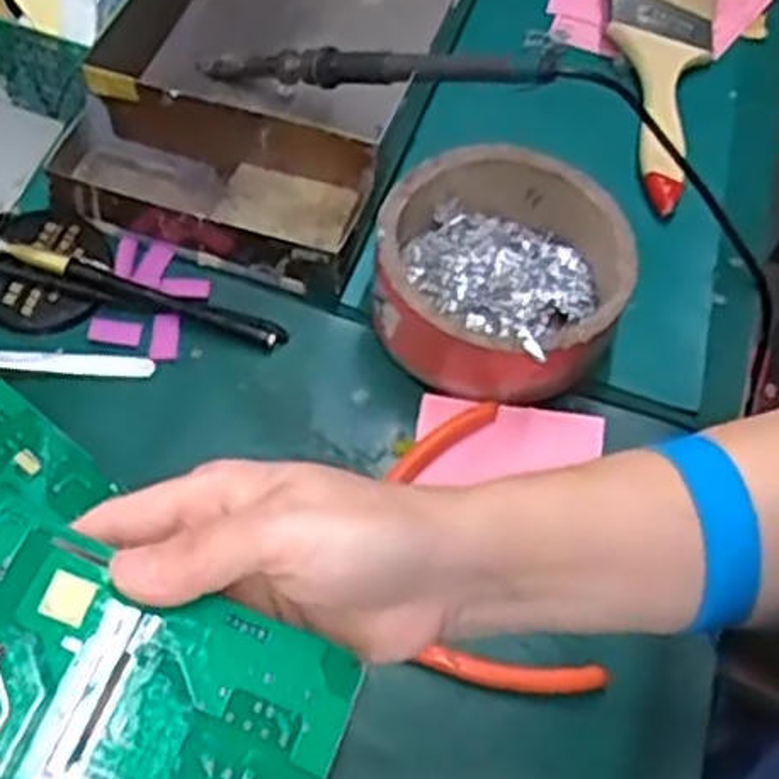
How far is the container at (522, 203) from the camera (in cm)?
53.8
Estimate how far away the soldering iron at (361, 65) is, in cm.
58.5
